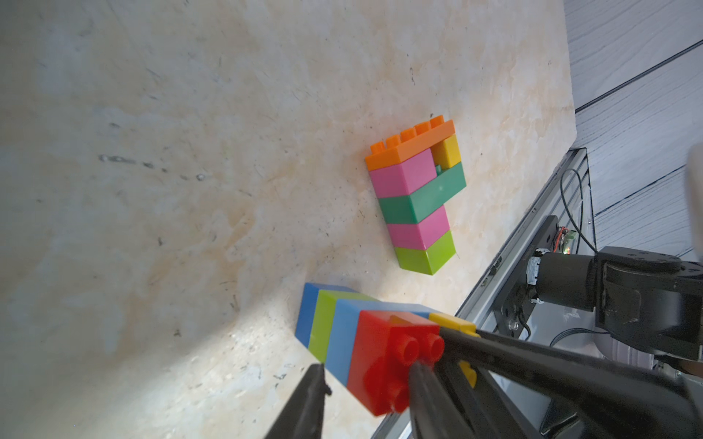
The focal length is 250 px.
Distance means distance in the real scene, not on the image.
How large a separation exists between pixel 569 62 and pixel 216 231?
547 millimetres

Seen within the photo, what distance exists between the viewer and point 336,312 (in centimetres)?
11.3

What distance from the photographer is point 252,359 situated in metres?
0.131

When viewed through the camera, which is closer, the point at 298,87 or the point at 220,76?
the point at 220,76

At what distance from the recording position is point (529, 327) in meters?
0.337

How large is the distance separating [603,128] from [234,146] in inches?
24.12

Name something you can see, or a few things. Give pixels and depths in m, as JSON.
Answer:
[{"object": "red brick", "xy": [380, 353], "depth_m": 0.086}]

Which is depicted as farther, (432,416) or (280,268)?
(280,268)

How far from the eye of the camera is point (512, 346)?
0.099 metres

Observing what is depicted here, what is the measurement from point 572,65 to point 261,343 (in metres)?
0.608

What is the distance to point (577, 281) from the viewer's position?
275mm

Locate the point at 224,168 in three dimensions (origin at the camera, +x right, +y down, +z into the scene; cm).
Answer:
(-6.5, -2.8, 11.7)

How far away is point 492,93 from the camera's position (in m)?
0.257

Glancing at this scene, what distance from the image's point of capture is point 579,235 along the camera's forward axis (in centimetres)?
44.8

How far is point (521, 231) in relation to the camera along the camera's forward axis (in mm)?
320

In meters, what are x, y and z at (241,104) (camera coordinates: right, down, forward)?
(-0.058, -0.059, 0.119)

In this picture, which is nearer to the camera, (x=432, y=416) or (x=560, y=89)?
(x=432, y=416)

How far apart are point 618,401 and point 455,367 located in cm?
5.4
